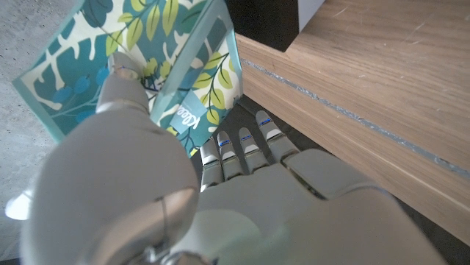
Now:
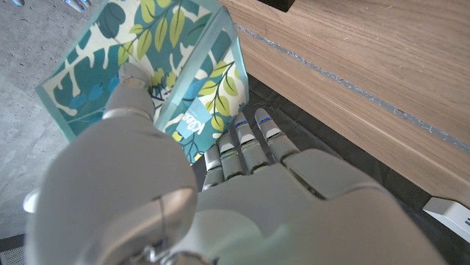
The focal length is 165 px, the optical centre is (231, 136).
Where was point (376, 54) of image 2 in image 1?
[402, 94]
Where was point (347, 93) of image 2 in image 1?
[370, 133]
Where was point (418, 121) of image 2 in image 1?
out of view
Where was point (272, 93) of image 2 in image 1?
[285, 125]
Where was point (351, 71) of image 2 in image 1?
[372, 111]
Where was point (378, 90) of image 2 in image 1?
[410, 133]
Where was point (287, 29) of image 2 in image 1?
[295, 65]
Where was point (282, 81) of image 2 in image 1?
[294, 115]
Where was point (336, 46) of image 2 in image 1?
[351, 84]
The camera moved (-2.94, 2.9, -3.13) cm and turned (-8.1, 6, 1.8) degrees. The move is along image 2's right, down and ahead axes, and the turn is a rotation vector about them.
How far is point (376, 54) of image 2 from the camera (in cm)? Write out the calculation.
Same point in image 1: (402, 94)
Lens distortion: small, but non-square pixels can throw off triangulation
Depth ~ 24.5 cm
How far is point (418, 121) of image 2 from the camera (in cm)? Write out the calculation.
Same point in image 1: out of view, so can't triangulate
Depth ~ 28.8 cm
